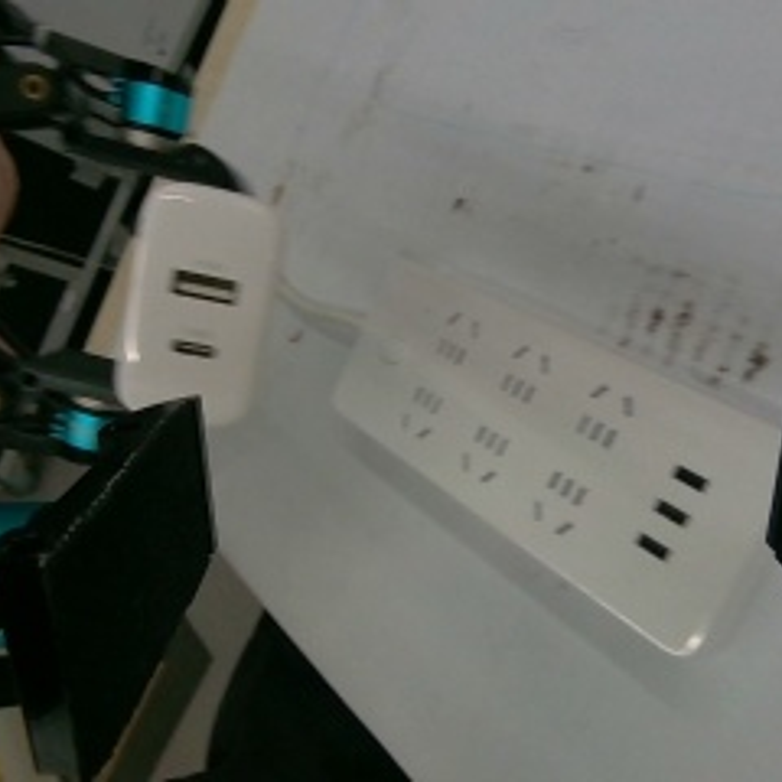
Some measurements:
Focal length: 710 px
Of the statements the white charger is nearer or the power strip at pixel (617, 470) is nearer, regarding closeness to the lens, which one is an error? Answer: the power strip is nearer
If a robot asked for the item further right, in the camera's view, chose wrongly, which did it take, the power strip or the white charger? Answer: the white charger
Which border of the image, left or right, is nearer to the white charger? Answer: left
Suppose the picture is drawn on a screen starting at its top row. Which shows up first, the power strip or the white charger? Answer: the white charger
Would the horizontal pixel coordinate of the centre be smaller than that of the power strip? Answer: yes
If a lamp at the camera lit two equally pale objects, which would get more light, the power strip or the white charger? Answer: the white charger
